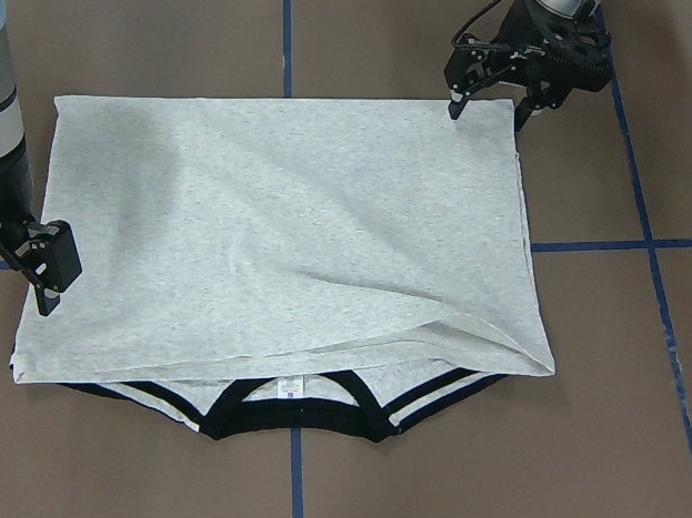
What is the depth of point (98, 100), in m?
0.875
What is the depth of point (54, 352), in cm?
75.7
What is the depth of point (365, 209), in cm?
84.7
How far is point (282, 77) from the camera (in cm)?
92.6
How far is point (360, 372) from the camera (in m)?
0.778
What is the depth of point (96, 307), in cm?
79.1
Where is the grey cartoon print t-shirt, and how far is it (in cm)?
(253, 266), 80.9 cm
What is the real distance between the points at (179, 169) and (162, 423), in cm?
27.1
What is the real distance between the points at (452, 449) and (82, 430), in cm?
36.4
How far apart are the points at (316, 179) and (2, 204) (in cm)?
34.7
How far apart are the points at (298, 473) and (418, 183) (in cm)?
33.0
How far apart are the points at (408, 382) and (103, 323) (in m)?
0.315
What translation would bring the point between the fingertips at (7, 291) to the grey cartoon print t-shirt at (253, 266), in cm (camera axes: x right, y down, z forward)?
21.2, -0.6, 10.9
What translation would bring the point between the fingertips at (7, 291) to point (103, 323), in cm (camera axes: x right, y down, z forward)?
6.3, 4.7, 8.1
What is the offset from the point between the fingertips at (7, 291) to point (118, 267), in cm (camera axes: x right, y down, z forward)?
6.9, -0.5, 10.9
